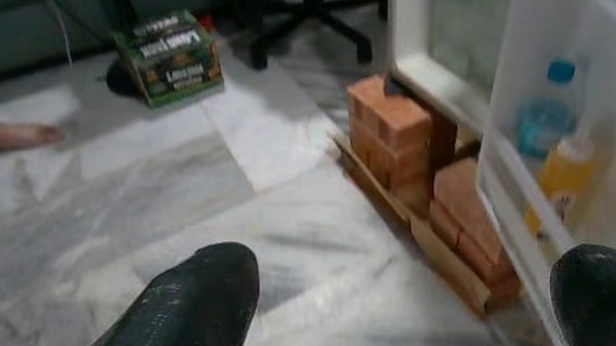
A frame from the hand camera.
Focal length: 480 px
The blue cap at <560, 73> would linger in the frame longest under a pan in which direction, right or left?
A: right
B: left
A

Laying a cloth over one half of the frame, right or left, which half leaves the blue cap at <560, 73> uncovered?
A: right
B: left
B

